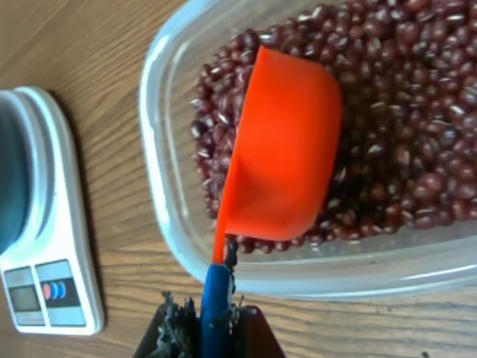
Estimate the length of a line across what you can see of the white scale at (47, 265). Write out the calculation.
Real span ~ 21.0 cm
Edges: (17, 89), (58, 333)
Span in pixels = sqrt((58 - 17)**2 + (333 - 89)**2) = 247 px
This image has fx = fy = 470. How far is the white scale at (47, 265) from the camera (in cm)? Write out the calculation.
Distance = focal length * real span / span in pixels = 470 * 21.0 / 247 = 40.0 cm
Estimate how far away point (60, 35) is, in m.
0.417
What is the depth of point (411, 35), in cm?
16.4
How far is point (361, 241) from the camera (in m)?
0.163
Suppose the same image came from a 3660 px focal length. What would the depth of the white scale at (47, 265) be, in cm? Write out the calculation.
Distance = focal length * real span / span in pixels = 3660 * 21.0 / 247 = 311.2 cm
